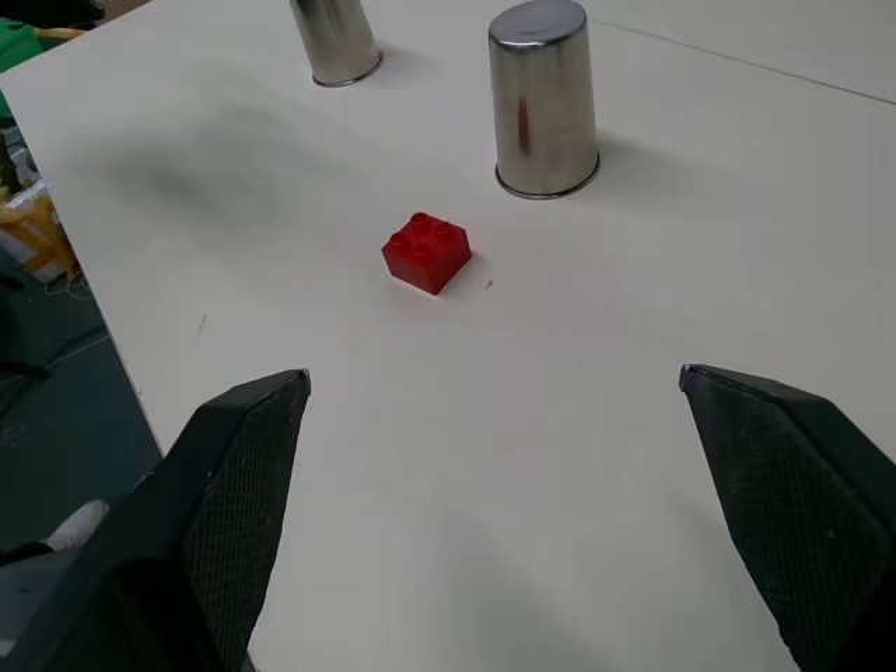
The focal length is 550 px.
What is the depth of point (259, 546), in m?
0.076
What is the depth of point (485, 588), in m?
0.176
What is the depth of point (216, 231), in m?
0.344
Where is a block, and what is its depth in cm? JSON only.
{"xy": [427, 254], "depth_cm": 26.4}
